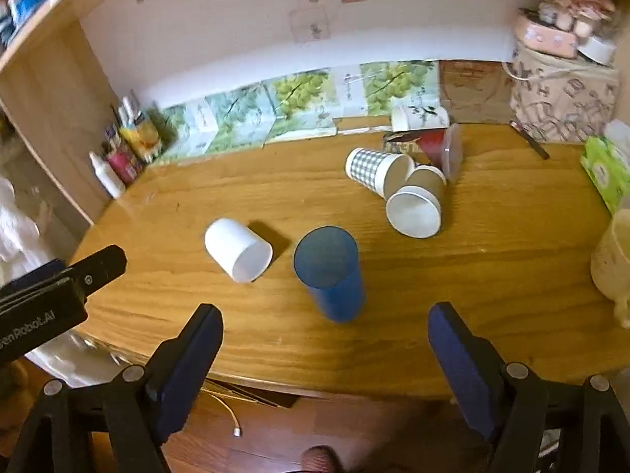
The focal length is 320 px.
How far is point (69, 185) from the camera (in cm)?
54.0
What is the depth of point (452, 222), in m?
0.410
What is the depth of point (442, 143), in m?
0.404
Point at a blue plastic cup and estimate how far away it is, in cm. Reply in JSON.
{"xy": [325, 257], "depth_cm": 29.6}
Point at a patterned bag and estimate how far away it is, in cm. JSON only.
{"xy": [561, 100], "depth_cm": 39.6}
